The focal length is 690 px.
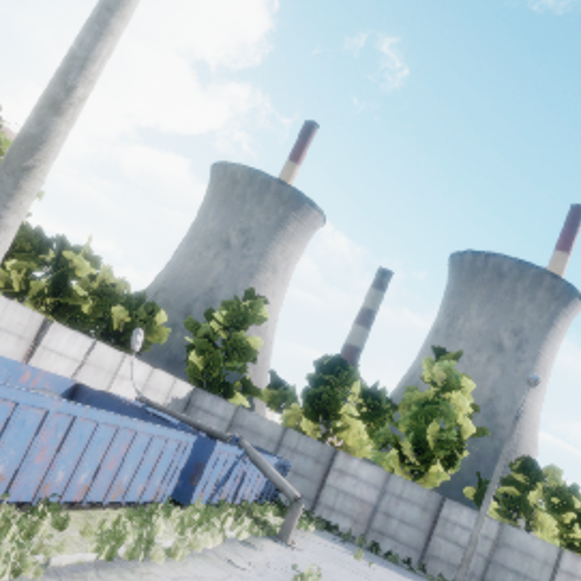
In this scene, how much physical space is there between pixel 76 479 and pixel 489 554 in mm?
23744

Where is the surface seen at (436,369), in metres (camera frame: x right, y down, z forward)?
(7.95, 4.30, 36.61)

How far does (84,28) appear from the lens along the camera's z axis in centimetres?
649

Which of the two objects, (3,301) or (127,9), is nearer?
(127,9)

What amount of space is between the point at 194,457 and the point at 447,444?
16.0 meters

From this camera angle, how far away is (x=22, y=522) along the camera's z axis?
39.8 feet

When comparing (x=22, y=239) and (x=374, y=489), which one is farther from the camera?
(x=374, y=489)

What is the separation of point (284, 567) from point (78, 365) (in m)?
11.5

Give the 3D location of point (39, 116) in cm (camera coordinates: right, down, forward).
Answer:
(-223, -155, 626)

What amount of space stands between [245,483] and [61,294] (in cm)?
994

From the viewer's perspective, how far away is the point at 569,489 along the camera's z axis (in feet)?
117

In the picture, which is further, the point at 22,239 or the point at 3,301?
the point at 22,239

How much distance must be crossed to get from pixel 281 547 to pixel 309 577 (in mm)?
5734

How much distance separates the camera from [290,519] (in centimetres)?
2399

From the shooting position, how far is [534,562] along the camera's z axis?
31719 mm

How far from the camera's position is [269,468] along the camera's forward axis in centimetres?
2463

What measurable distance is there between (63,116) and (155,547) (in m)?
10.5

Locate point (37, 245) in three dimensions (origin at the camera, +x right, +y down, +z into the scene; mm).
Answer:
(-9260, -1646, 25814)

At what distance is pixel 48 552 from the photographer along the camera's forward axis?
11359mm

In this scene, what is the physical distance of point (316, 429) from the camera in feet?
139

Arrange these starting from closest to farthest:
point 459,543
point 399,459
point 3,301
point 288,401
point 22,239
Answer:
point 3,301 → point 22,239 → point 459,543 → point 399,459 → point 288,401

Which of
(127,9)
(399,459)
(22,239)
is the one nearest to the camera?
(127,9)

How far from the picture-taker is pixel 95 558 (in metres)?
12.6
